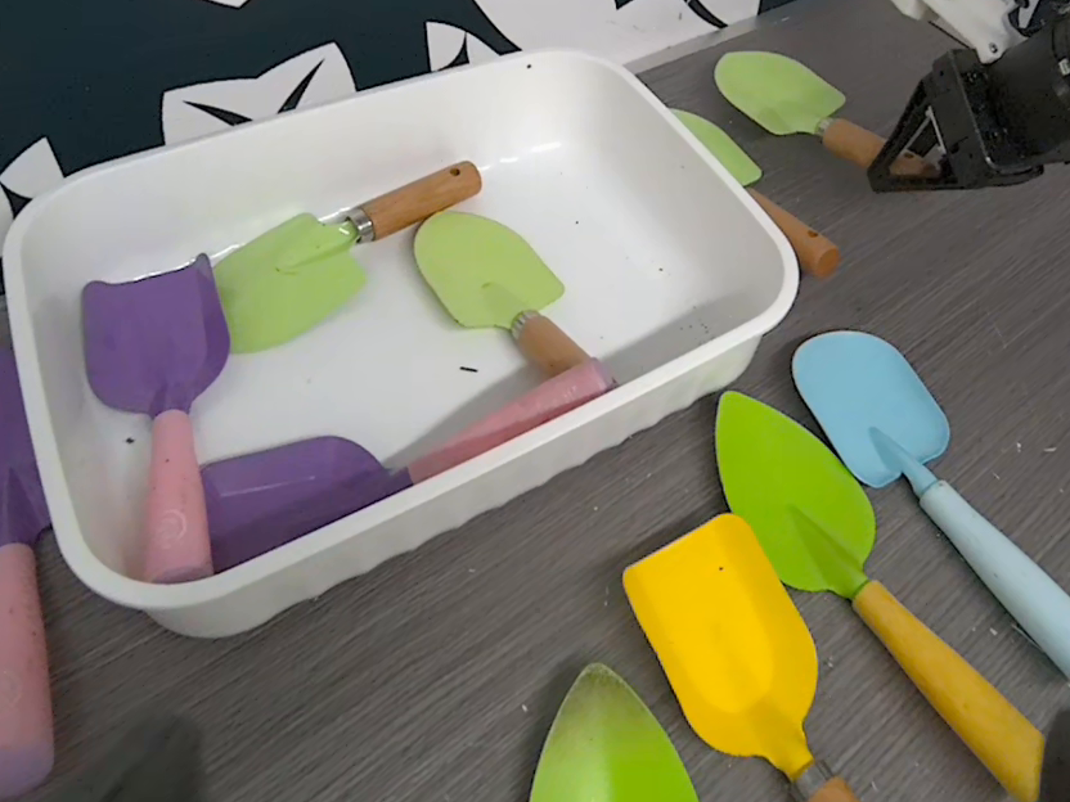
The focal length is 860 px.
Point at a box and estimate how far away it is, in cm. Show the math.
Location: (692, 384)
Edges: (36, 464), (693, 144)
Size in the image = √((693 − 36)² + (464 − 144)²) = 731 px
Physical size ≈ 35.8 cm
Distance from the camera = focal length × physical size ÷ size in the image = 860 × 35.8 ÷ 731 = 42.1 cm
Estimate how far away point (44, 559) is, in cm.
38.7
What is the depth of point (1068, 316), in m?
0.551
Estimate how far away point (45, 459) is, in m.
0.342
